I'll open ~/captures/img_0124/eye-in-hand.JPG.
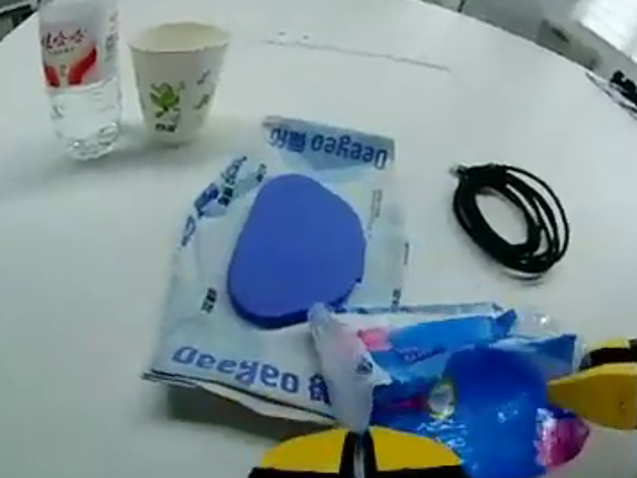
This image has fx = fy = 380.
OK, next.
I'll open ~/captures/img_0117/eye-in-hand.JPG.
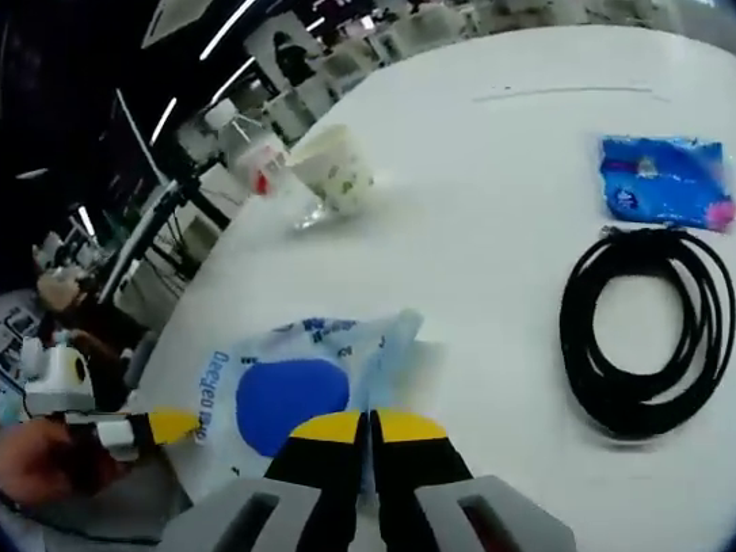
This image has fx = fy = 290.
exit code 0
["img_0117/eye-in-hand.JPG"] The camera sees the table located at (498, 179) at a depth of 8.7 inches.
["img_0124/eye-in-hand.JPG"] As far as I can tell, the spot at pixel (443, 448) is 3.4 inches from the camera.
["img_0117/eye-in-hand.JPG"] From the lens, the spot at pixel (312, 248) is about 11.8 inches away.
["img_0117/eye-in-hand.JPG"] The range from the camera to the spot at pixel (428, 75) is 20.5 inches.
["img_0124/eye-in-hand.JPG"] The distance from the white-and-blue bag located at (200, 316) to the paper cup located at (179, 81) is 6.3 inches.
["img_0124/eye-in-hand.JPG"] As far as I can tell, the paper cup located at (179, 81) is 9.1 inches from the camera.
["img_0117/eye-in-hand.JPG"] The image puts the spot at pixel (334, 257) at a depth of 10.7 inches.
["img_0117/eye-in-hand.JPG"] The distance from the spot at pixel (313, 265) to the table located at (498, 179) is 7.5 inches.
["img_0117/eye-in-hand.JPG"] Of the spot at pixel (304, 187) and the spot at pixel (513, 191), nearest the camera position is the spot at pixel (513, 191).
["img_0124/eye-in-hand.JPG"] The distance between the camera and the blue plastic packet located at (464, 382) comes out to 5.8 inches.
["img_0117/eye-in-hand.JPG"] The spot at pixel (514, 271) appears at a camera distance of 6.5 inches.
